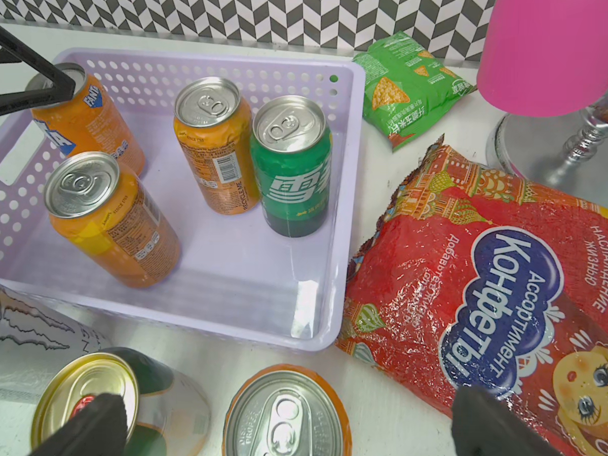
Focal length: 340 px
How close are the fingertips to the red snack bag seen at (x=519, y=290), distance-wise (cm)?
23.5
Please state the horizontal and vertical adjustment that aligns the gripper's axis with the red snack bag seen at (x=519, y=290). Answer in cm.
right 17.9, then down 7.2
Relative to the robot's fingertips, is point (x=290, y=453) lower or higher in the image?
lower
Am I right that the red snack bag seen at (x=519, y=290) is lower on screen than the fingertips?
no
